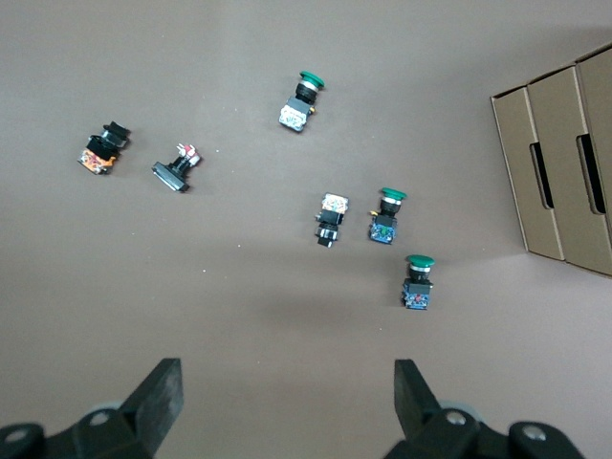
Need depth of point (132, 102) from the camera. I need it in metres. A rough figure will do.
0.53 metres
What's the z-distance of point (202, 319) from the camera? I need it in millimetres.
578 millimetres
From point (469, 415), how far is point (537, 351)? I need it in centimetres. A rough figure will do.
59 centimetres
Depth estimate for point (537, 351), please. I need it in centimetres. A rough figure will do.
58 centimetres
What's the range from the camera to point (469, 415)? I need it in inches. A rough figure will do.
4 inches
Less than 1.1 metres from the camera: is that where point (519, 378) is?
Yes
